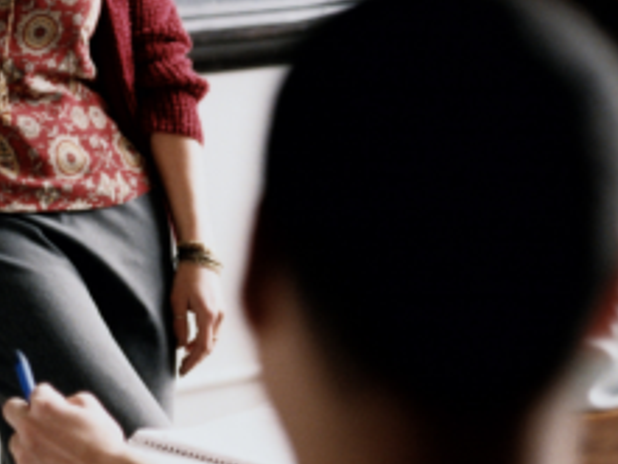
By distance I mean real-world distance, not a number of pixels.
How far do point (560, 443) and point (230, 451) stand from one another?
3.24 feet

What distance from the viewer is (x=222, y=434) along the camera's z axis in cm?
175

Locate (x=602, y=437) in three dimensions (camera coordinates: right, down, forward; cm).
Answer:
(20, 14, 130)

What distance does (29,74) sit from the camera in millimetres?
2314

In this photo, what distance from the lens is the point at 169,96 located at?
7.93ft

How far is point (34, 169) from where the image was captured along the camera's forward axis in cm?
231

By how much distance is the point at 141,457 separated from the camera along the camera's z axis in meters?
1.60

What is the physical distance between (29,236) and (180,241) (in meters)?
0.22

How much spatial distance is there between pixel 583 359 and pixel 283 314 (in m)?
0.11

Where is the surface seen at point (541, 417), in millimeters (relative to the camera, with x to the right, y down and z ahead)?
(85, 68, 707)

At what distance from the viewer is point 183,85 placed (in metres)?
2.43

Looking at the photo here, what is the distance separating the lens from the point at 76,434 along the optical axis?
1621 millimetres

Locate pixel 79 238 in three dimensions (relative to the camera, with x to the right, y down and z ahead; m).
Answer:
(-0.27, 0.01, 2.32)

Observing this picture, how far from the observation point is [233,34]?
11.4 ft

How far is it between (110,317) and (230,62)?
47.7 inches

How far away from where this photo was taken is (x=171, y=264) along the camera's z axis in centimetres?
246

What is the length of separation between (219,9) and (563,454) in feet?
9.37
